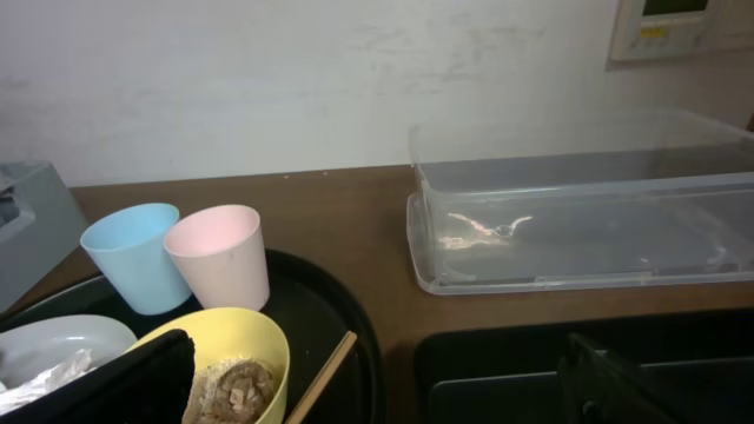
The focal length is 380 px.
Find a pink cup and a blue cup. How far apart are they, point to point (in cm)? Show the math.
Pink cup: at (216, 275), depth ≈ 29.7 cm
Blue cup: at (143, 269), depth ≈ 32.0 cm
Difference across the image ≈ 7.1 cm
Depth difference = 32.0 - 29.7 = 2.3 cm
Total distance = √(difference across the image² + depth difference²) = √(7.1² + 2.3²) = 7.5 cm
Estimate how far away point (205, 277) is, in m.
0.297
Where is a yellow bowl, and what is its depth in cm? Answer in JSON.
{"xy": [231, 331], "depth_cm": 28.4}
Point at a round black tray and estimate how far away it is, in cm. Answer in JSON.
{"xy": [312, 306], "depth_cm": 33.8}
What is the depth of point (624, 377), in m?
0.070
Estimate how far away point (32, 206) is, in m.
0.425
